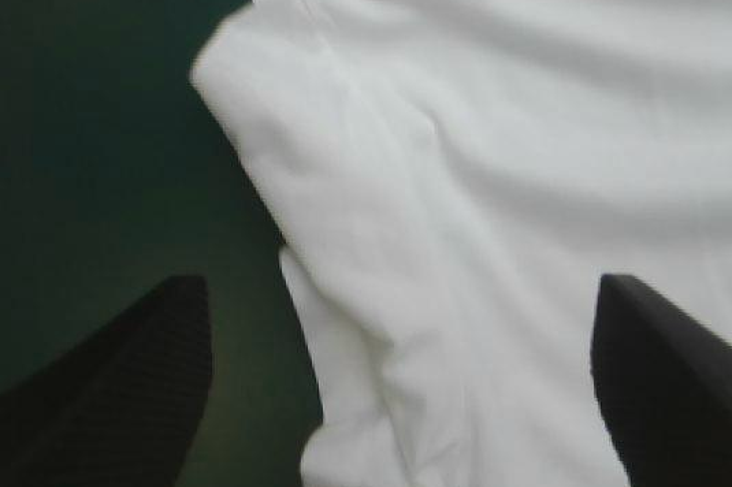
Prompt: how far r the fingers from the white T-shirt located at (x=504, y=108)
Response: 7.0 inches.

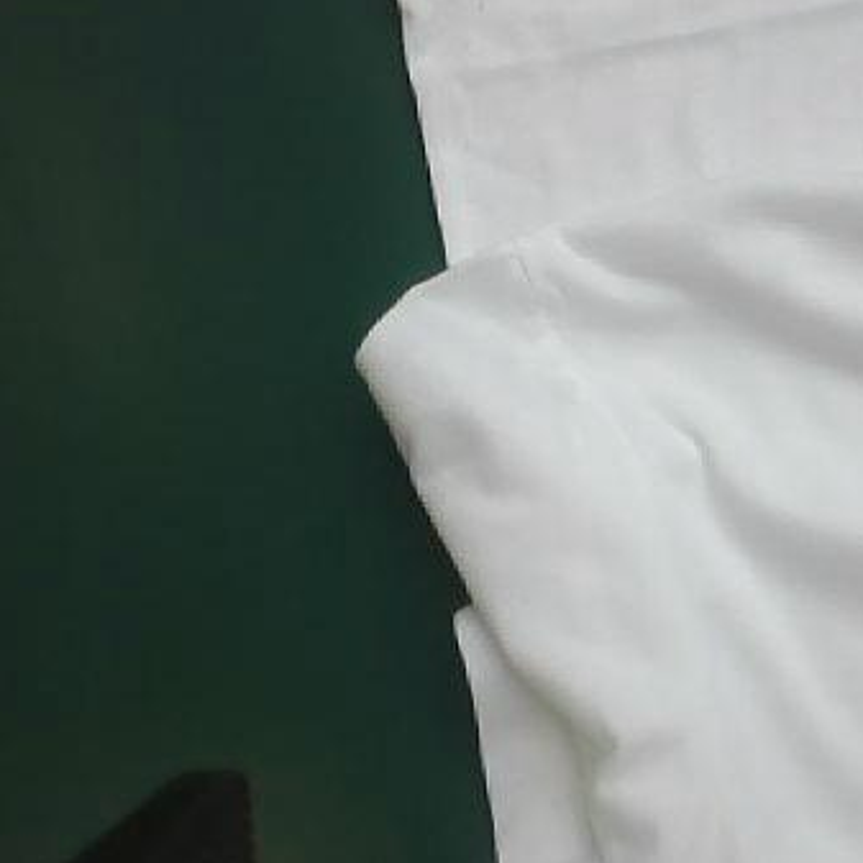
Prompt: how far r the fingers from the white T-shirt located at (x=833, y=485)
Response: 9.9 inches.

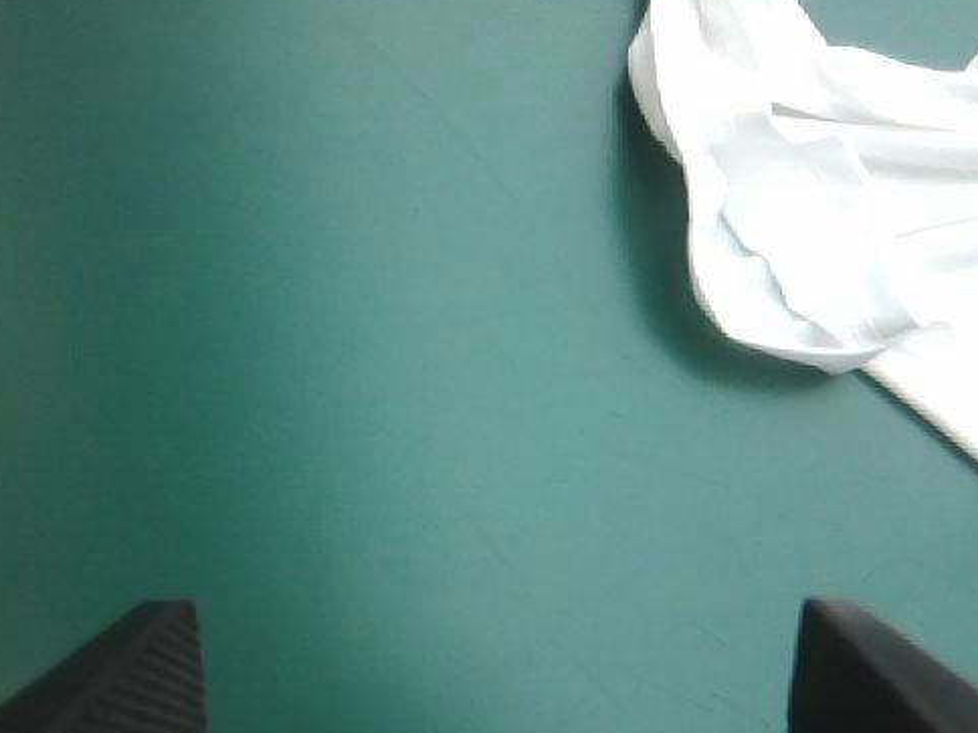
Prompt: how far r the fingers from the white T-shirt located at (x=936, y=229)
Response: 13.8 inches.

